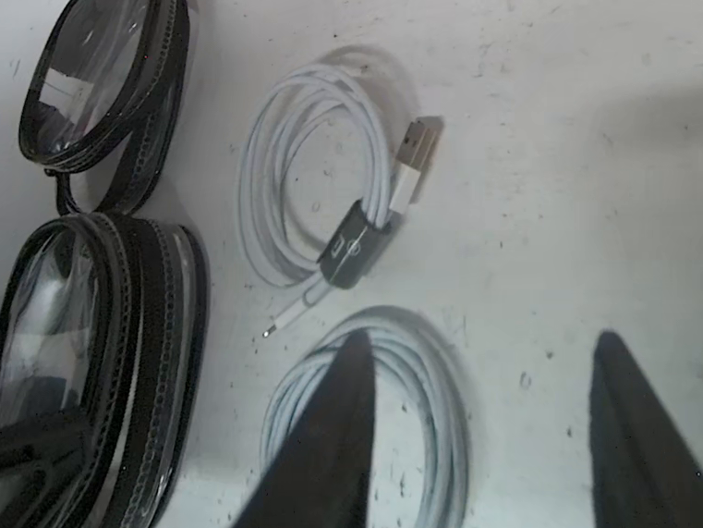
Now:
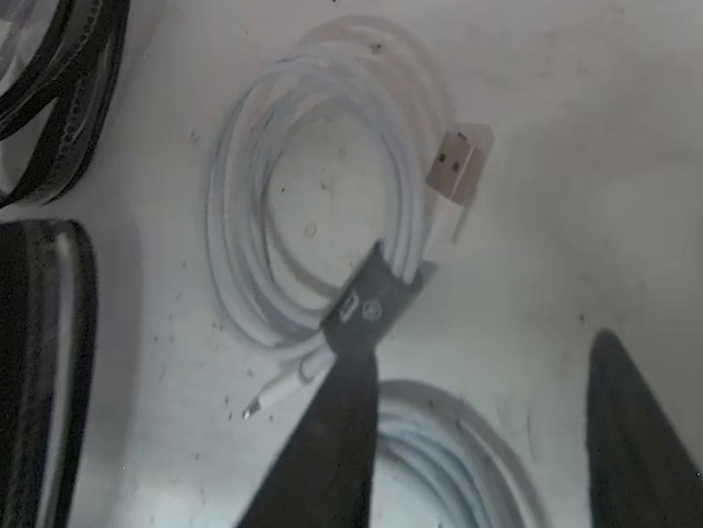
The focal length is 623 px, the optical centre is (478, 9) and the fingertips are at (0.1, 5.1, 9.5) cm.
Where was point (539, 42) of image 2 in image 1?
[476, 52]
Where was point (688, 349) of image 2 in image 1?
[569, 256]
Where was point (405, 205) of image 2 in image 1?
[377, 173]
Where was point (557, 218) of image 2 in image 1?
[485, 175]
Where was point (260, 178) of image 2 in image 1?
[280, 173]
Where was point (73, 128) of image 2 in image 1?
[145, 153]
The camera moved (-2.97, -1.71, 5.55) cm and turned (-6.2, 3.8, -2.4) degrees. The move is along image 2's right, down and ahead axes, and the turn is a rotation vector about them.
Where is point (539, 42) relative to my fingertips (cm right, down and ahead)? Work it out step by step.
Same point in image 1: (476, 52)
Lens distortion: small
Without the rotation = (476, 52) rotated by (6.2, -3.8, 2.4) degrees = (434, -16)
Parallax in x = 434 - 539 = -105 px
Pixels from centre = 434 - 478 = -44 px
Depth = (focal length * move right - pixels from centre * move ahead) / parallax = (623 * (-2.97) - (-44) * 5.55) / (-105) = (-1850.31 - (-244.2)) / (-105) = -1606.11 / (-105) = 15.3 cm
Right of the camera = (x - centre x) * depth / focal length = (539 - 478) * 15.3 / 623 = 1.5 cm
Down from the camera = (y - centre y) * depth / focal length = (42 - 9) * 15.3 / 623 = 0.8 cm
Offset = (right, down, depth) - fingertips = (1.5, 0.8, 15.3) - (0.1, 5.1, 9.5) = (1.4, -4.3, 5.8) cm
Between the fingers? no
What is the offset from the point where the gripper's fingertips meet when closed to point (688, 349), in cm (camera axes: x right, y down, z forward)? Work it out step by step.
Same point in image 1: (569, 256)
Lens distortion: small
Without the rotation = (569, 256) rotated by (6.2, -3.8, 2.4) degrees = (516, 182)
Parallax in x = 516 - 688 = -172 px
Pixels from centre = 516 - 478 = 38 px
Depth = (focal length * move right - pixels from centre * move ahead) / parallax = (623 * (-2.97) - 38 * 5.55) / (-172) = (-1850.31 - 210.9) / (-172) = -2061.21 / (-172) = 12.0 cm
Right of the camera: about 4.1 cm
Down from the camera: about 6.1 cm
Offset = (right, down, depth) - fingertips = (4.1, 6.1, 12.0) - (0.1, 5.1, 9.5) = (4.0, 1.0, 2.5) cm
Between the fingers? no
